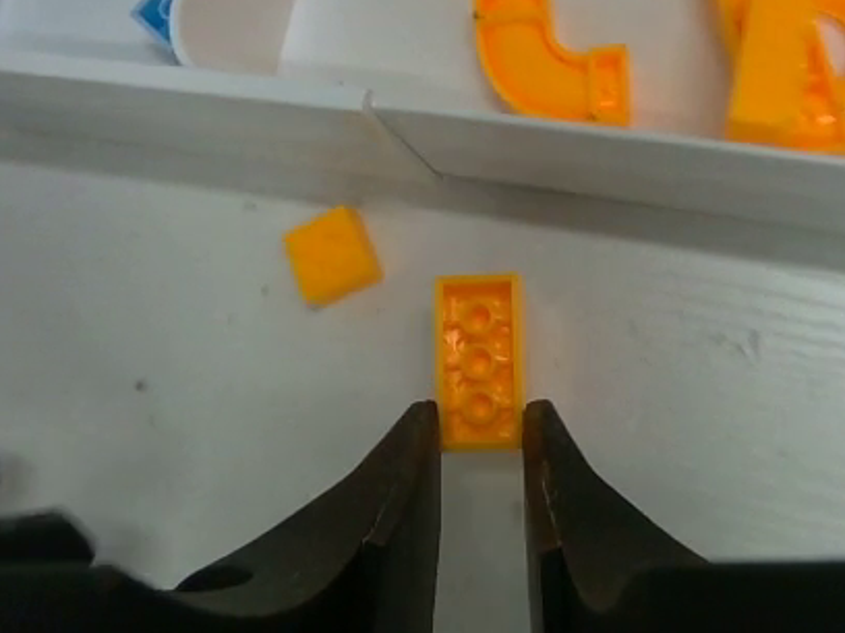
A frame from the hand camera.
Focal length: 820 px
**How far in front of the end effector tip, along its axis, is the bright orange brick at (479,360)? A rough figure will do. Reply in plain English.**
0.01 m or so.

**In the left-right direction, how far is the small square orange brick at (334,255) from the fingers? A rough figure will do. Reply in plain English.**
0.03 m left, more or less.

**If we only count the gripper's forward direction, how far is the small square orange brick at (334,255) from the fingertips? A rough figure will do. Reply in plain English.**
About 0.04 m.

